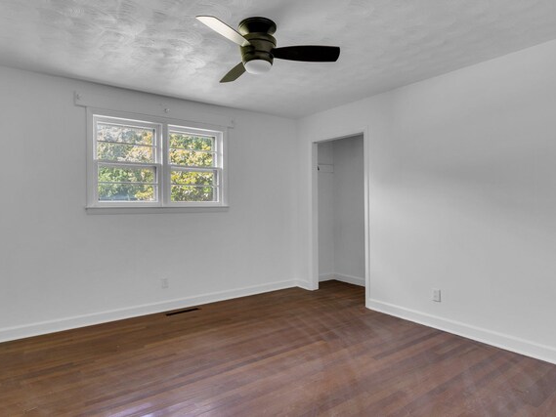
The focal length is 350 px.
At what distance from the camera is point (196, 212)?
4484 millimetres

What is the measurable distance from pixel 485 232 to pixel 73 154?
4163 mm

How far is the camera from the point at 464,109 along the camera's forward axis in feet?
11.0

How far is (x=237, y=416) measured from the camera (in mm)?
2065

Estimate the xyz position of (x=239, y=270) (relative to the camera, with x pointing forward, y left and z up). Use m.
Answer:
(4.85, 0.53, -0.86)

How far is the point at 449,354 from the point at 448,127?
7.01 feet

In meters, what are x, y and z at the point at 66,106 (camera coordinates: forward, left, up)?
(3.59, 2.21, 1.06)

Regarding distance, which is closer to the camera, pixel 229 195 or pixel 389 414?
pixel 389 414

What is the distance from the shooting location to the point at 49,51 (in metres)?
2.93

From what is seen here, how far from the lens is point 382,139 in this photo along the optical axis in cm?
412

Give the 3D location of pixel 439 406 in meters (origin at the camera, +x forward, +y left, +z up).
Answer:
(2.17, -1.00, -1.23)

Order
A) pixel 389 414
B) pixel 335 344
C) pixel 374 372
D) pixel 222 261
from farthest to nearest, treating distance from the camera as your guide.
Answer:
pixel 222 261
pixel 335 344
pixel 374 372
pixel 389 414

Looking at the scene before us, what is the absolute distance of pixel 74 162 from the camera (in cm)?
363

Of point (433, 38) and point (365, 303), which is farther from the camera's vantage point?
point (365, 303)

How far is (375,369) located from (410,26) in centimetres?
260

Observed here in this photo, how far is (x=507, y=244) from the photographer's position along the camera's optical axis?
3.07 m

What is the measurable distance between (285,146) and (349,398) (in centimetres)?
381

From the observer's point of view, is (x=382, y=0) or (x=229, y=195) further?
(x=229, y=195)

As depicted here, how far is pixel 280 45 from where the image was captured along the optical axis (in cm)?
286

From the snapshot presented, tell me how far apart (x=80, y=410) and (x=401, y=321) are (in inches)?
119

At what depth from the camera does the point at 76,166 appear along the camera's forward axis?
3.65 metres

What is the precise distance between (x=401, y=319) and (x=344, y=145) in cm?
302

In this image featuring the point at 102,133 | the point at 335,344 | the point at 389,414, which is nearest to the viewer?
the point at 389,414
